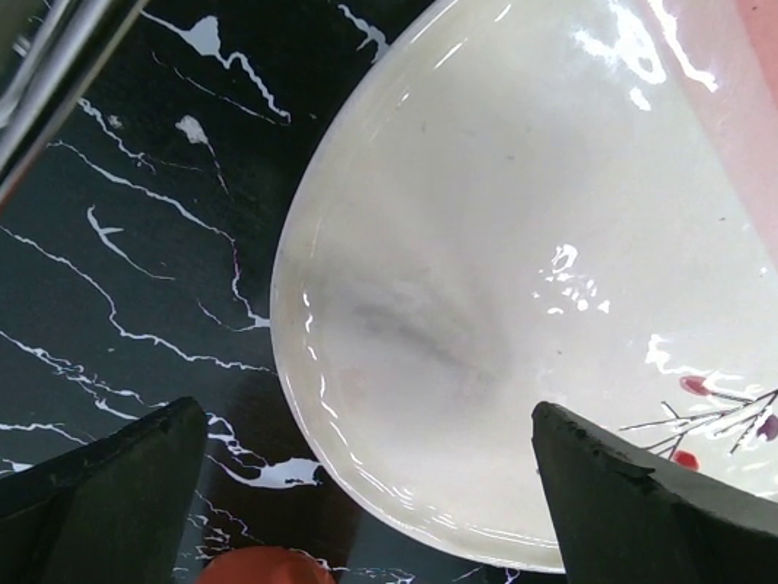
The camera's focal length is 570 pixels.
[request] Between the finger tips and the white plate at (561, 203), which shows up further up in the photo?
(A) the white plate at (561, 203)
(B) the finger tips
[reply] A
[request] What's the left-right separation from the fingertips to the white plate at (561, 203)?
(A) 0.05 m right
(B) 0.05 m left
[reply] A
